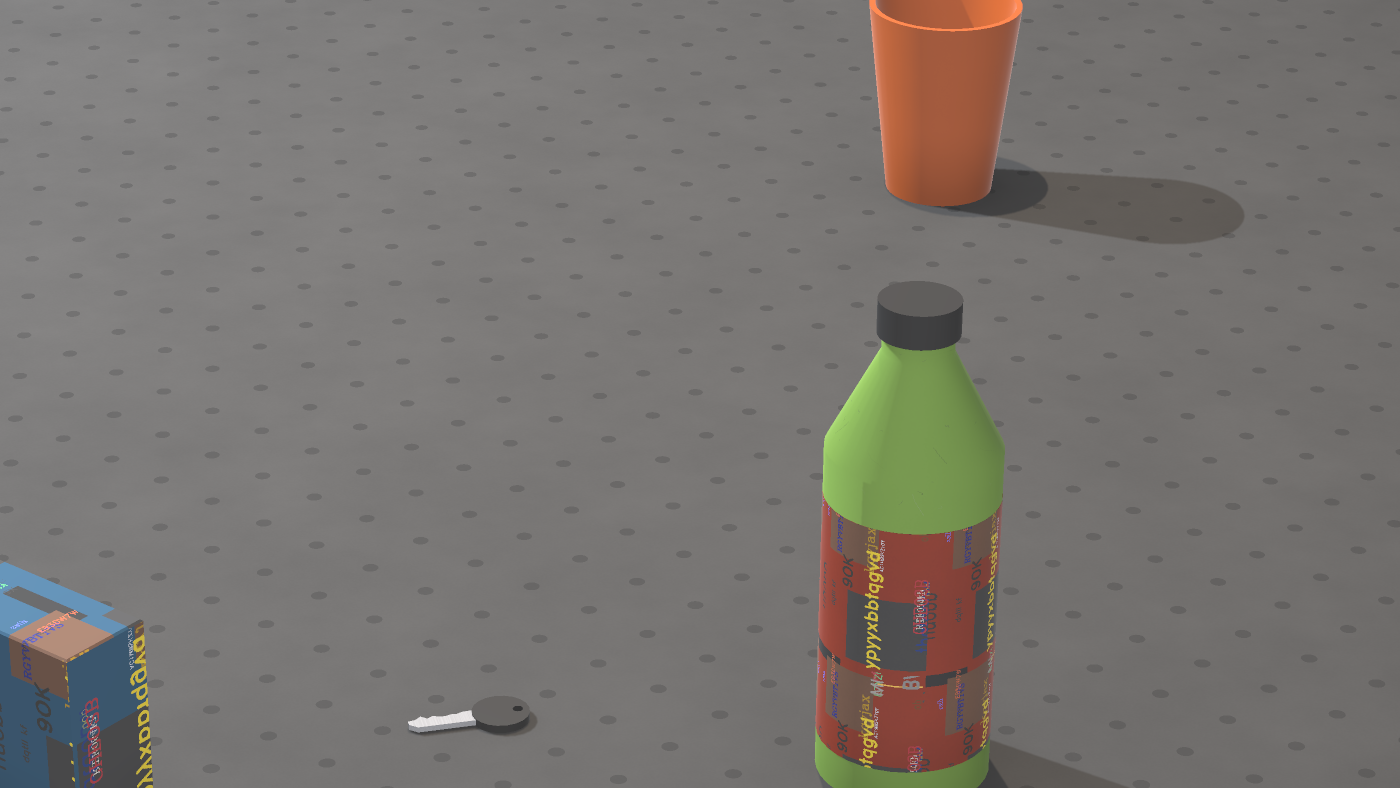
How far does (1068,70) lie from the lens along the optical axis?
207.0 centimetres

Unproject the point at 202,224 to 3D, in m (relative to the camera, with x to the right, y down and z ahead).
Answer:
(-0.240, -0.082, 1.874)

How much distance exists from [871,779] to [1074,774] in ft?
0.262

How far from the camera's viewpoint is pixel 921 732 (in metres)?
1.396

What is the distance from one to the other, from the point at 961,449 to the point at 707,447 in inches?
12.73

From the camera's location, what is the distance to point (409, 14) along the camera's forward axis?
84.04 inches

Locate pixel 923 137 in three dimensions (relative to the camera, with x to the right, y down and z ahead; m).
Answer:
(0.109, -0.125, 1.886)

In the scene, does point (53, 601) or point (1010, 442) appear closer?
point (53, 601)

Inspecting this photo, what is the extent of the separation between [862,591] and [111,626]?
26.4 centimetres

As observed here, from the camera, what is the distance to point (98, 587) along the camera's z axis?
61.02 inches

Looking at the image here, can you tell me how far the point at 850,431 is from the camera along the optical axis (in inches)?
53.72

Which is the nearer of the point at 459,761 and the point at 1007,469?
the point at 459,761

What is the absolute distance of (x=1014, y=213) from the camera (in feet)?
6.226

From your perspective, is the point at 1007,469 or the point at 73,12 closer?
the point at 1007,469

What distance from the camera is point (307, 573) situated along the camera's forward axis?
1.562 meters

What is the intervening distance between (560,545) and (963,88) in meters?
0.398

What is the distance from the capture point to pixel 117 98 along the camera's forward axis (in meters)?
2.019
